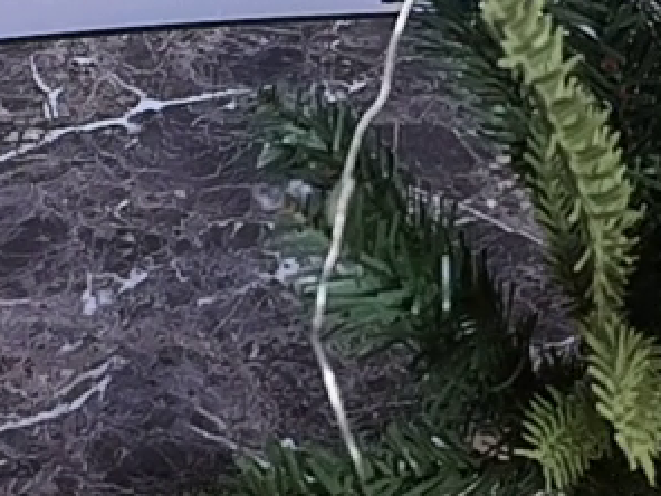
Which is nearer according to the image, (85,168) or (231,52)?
(85,168)

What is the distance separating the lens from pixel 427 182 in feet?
1.706

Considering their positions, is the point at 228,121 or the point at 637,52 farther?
the point at 228,121

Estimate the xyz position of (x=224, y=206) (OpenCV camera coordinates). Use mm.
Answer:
(-65, -25, 465)

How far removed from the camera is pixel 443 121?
0.570 metres

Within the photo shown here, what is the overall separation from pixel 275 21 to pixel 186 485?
0.399 metres

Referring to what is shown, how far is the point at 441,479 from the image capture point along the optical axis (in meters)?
0.152

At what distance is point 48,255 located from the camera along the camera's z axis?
41.2 centimetres

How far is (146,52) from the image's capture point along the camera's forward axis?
1.797ft

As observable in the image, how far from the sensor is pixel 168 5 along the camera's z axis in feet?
1.929

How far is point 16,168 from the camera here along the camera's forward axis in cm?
44.7

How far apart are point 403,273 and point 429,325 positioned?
0.012m

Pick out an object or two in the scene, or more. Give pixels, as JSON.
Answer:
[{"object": "thin wire", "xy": [365, 121]}]

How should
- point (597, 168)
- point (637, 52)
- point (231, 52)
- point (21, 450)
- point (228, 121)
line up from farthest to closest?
point (231, 52) > point (228, 121) > point (21, 450) > point (637, 52) > point (597, 168)

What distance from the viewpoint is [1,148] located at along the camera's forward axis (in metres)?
0.455

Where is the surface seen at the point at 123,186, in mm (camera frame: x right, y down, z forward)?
(-127, -35, 457)

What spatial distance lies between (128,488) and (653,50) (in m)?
0.293

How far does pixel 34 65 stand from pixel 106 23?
8.8cm
